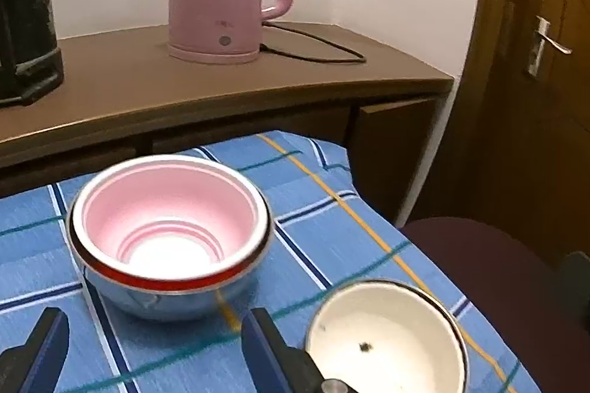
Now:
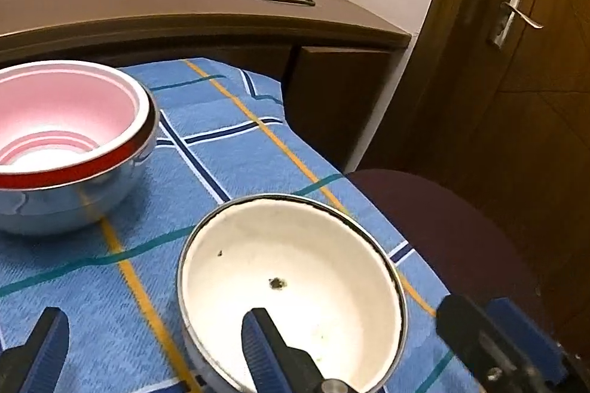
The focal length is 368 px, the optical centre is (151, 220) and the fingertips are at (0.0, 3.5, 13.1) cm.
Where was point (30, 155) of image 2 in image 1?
[149, 242]
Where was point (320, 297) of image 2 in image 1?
[399, 355]
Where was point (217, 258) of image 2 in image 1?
[321, 331]
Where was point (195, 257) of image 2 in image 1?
[314, 337]
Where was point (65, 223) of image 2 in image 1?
[198, 312]
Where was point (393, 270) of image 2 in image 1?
[455, 326]
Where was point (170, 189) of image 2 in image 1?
[273, 270]
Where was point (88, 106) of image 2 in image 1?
[202, 199]
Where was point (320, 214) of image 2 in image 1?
[402, 290]
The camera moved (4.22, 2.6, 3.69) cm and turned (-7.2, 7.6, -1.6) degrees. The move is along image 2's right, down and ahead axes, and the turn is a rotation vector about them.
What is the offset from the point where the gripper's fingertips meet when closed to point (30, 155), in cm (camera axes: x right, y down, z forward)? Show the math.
Match in image 1: (149, 242)
Lens distortion: too large to triangulate
Estimated depth ≈ 23.2 cm
Right of the camera ≈ -8.1 cm
Down from the camera ≈ -4.3 cm
Offset = (right, down, depth) − fingertips = (-8.1, -4.3, 23.2) − (0.0, 3.5, 13.1) = (-8.1, -7.8, 10.1) cm
If I closed now, would that point be between the fingertips? no
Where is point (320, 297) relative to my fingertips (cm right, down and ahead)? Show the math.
Match in image 1: (399, 355)
Lens distortion: too large to triangulate
Estimated depth ≈ 18.6 cm
Right of the camera ≈ 9.3 cm
Down from the camera ≈ 4.3 cm
Offset = (right, down, depth) − fingertips = (9.3, 4.3, 18.6) − (0.0, 3.5, 13.1) = (9.3, 0.8, 5.5) cm
If I closed now, would that point be between the fingertips? no
